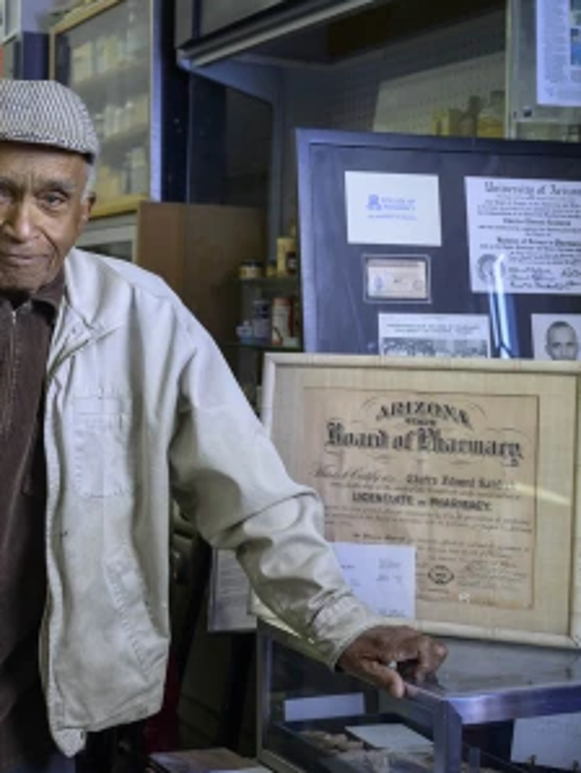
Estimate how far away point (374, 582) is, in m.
1.91
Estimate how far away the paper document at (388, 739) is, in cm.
183.2
